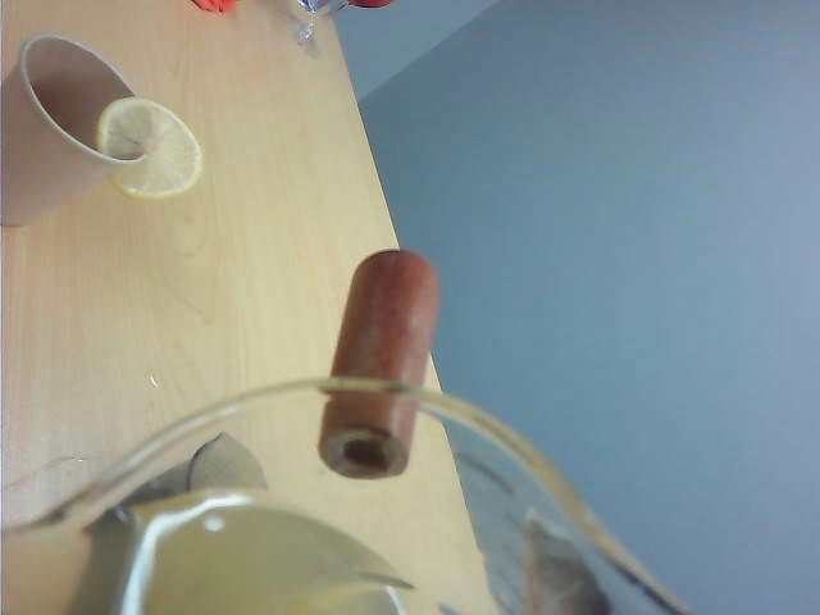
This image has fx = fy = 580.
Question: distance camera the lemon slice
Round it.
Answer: That's 0.33 meters.

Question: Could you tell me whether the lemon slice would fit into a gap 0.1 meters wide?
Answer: yes

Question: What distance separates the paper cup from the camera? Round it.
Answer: The camera is 0.28 meters from the paper cup.

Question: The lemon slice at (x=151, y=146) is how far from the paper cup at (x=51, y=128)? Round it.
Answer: The distance is about 0.06 meters.

